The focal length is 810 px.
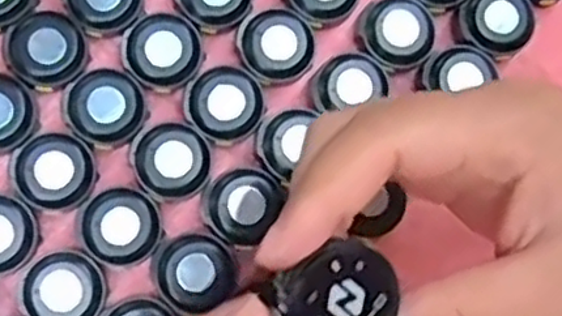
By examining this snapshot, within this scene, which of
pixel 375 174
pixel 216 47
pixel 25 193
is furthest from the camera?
pixel 216 47

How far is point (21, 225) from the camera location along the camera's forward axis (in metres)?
0.287

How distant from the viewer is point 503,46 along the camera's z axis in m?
0.328

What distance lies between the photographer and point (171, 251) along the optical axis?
301mm

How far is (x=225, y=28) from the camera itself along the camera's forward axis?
0.316 metres

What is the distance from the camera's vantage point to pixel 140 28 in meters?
0.306

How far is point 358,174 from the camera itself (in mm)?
199

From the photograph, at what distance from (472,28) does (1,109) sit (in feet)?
0.604

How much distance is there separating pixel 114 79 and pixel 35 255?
0.233 feet

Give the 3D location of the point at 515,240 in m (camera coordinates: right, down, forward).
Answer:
(0.061, 0.022, 0.218)

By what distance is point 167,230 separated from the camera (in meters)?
0.308

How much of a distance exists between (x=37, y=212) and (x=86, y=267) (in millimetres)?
27

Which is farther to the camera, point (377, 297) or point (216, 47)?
point (216, 47)

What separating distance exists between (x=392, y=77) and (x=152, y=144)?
101mm

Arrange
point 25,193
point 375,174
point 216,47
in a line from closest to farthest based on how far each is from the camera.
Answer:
point 375,174 → point 25,193 → point 216,47

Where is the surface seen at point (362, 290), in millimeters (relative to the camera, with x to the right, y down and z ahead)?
(20, 33, 205)

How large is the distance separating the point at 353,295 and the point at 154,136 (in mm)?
125

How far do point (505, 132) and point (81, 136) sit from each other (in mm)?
160

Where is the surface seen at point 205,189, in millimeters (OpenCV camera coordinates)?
(-29, 12, 308)

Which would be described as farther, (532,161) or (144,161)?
(144,161)

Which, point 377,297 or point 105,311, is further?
point 105,311

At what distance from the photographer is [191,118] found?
30.5 centimetres

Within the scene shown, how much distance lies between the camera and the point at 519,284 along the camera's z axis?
8.14 inches
